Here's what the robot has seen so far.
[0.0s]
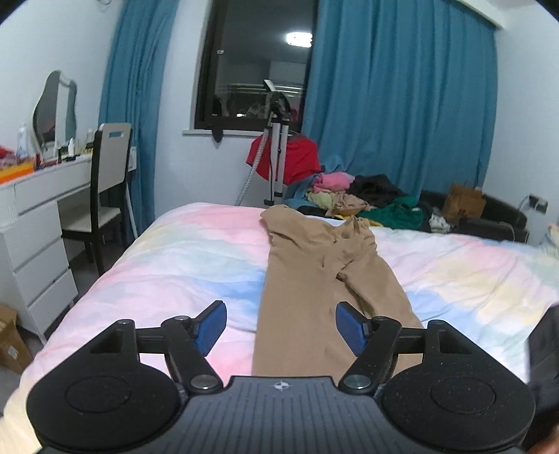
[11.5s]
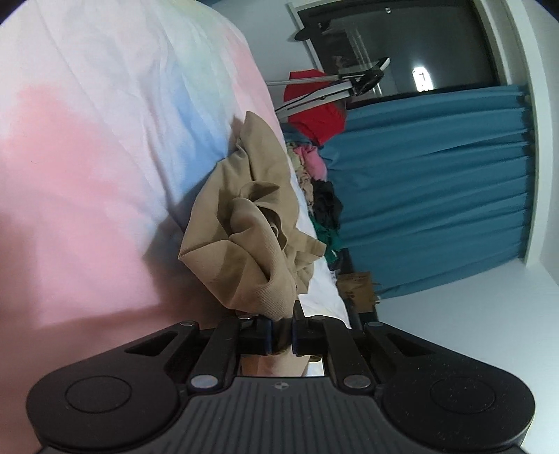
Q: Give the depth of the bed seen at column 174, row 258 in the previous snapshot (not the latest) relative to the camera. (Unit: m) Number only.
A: 0.5
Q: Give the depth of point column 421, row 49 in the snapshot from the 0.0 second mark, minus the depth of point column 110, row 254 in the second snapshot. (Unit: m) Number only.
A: 1.2
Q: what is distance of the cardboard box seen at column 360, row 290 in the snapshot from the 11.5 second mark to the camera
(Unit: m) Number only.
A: 1.8
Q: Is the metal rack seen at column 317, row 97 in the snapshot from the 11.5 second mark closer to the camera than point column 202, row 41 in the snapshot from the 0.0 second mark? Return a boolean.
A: True
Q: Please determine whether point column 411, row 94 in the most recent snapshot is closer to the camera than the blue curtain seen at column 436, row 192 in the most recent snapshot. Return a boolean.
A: True
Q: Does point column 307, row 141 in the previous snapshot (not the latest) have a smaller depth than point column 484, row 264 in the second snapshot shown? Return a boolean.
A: True
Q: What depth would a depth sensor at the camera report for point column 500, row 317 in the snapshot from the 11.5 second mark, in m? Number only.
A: 1.5
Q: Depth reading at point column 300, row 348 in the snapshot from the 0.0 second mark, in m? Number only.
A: 0.3
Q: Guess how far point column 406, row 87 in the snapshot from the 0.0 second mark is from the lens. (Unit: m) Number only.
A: 1.5
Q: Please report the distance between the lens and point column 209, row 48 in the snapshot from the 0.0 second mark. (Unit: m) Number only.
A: 1.5
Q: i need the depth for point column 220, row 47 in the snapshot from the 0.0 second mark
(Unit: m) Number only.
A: 1.5
